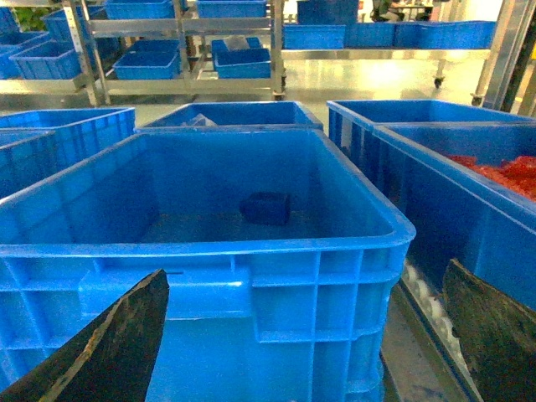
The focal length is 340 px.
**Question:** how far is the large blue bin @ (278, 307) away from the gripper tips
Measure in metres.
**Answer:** 0.134 m

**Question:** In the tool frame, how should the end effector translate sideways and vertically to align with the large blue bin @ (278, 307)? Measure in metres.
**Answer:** left by 0.007 m / down by 0.103 m

